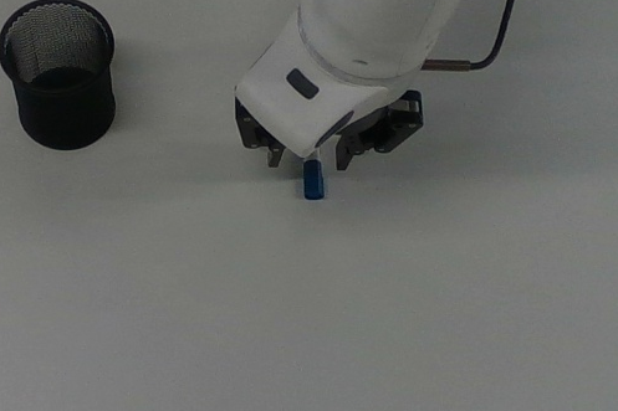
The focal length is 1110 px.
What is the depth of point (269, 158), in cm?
88.7
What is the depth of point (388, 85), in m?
0.69
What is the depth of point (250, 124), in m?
0.82
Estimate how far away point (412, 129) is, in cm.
82.1
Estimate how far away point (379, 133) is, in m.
0.86
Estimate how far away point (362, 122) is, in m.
0.75
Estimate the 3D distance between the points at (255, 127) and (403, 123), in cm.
10.9
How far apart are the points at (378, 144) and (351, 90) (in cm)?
17.5
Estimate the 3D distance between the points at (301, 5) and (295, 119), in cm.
7.1
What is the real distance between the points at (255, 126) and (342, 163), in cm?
10.3
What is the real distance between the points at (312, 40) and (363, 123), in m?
0.10
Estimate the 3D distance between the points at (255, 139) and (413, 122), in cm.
11.8
